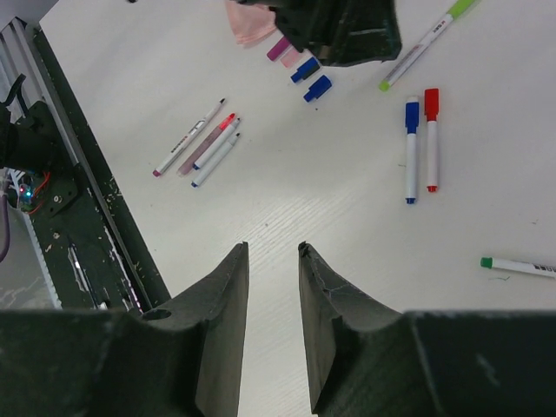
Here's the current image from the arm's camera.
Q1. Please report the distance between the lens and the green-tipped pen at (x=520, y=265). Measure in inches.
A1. 11.5 inches

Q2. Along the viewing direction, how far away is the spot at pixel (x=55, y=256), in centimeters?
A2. 48.4 centimeters

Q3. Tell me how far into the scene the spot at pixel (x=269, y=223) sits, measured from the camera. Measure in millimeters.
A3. 387 millimeters

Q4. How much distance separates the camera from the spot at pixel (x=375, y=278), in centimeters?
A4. 33.9 centimeters

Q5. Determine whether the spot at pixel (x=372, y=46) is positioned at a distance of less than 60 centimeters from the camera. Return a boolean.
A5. True

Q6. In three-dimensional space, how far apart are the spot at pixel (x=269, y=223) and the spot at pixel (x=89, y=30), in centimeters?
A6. 45.9 centimeters

